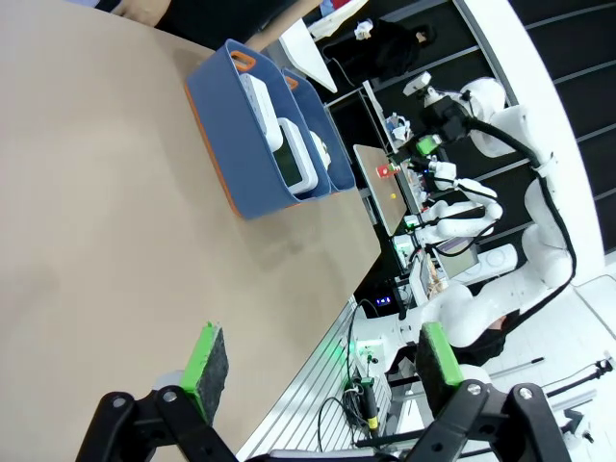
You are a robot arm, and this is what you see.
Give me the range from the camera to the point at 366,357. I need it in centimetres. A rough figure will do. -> 102 cm
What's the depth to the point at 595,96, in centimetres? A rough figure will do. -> 267 cm
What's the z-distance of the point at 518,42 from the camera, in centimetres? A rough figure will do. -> 296 cm
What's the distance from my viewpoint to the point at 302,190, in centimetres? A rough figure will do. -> 60 cm
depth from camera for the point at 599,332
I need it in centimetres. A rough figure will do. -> 220 cm
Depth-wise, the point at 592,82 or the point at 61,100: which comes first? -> the point at 61,100
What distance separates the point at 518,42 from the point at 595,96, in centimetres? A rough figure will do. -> 107 cm
